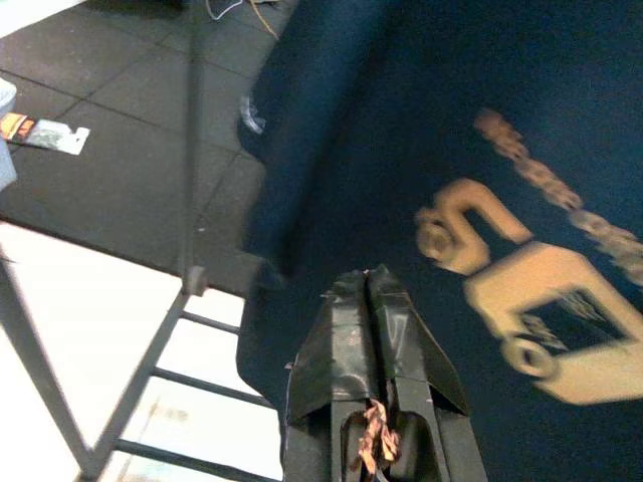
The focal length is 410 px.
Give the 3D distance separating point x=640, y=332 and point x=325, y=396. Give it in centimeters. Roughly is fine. approx 19cm
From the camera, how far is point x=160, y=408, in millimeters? It's 718mm away.
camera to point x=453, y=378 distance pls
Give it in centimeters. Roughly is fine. Somewhere near 7cm.
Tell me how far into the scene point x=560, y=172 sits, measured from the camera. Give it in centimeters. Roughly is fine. The depth is 19cm.
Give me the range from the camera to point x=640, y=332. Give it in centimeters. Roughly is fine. Estimated at 19cm.
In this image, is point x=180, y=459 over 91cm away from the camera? No
